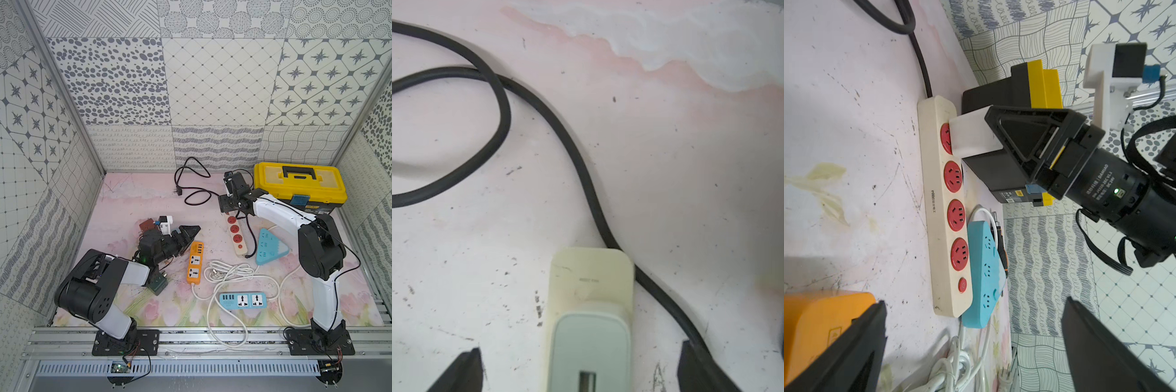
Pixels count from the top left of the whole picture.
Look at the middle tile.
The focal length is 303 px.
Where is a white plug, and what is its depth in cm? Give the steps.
Position in the image: (590, 387)
Edges: (548, 357), (630, 362)
Span in the image = √((630 - 548)² + (362 - 357)²) = 82 px
Actual span ≈ 2.6 cm
Distance from the camera = focal length × actual span / span in the image = 303 × 2.6 / 82 = 9.6 cm
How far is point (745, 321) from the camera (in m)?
0.187
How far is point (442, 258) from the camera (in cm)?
19.3
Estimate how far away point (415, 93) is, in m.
0.219
